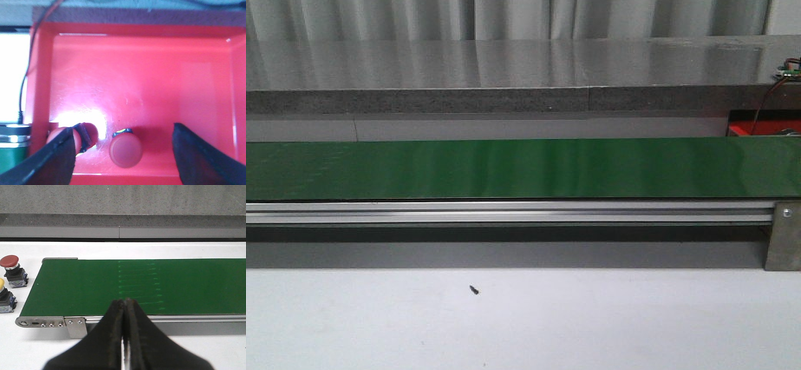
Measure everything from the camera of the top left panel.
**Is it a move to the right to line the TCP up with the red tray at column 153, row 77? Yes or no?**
yes

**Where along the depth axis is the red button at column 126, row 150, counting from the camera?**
~211 millimeters

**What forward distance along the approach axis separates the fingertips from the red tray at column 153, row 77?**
~190 millimeters

